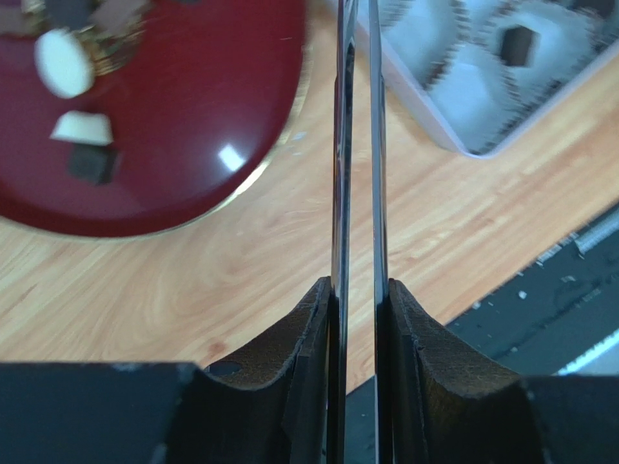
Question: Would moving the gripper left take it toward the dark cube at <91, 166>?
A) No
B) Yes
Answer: B

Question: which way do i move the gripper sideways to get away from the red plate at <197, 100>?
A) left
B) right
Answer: B

